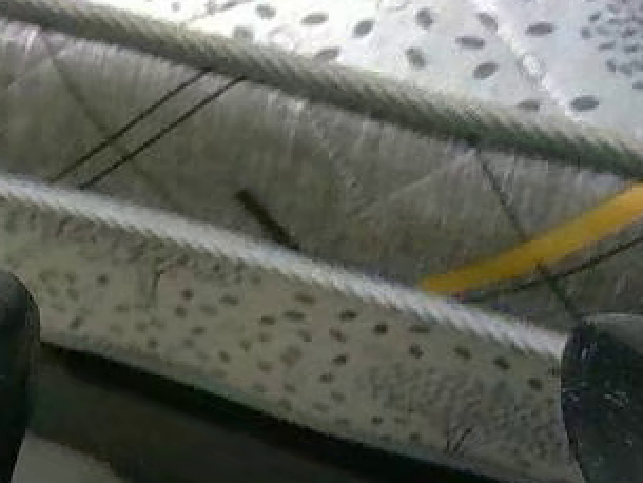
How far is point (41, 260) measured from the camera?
363 mm

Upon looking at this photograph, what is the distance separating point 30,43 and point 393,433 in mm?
234

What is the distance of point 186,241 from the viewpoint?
30.4 cm

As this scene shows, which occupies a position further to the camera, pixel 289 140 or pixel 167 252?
pixel 167 252

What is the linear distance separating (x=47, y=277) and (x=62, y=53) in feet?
0.431

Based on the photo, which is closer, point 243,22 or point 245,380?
point 243,22

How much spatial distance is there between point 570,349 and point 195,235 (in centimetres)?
21.2

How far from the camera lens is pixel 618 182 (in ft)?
0.822

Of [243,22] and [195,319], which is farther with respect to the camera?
[195,319]

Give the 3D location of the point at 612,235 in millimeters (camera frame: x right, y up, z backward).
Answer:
(84, 2, -256)

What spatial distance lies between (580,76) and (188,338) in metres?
0.205

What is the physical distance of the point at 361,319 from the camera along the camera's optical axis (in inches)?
12.44

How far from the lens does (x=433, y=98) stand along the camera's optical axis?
0.254 metres

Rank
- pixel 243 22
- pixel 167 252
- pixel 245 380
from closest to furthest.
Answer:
pixel 243 22 < pixel 167 252 < pixel 245 380

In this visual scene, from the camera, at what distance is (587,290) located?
0.879ft

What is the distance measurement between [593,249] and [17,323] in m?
0.204

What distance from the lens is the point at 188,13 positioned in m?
0.263

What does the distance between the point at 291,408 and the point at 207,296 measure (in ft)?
0.303

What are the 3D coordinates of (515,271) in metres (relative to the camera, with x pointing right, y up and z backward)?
(0.060, -0.009, -0.271)

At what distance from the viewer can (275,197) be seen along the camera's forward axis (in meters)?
0.283

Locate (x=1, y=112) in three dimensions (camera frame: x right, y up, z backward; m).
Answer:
(-0.113, 0.045, -0.293)

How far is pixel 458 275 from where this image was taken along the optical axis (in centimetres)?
27.9

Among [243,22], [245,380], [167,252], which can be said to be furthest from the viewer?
[245,380]
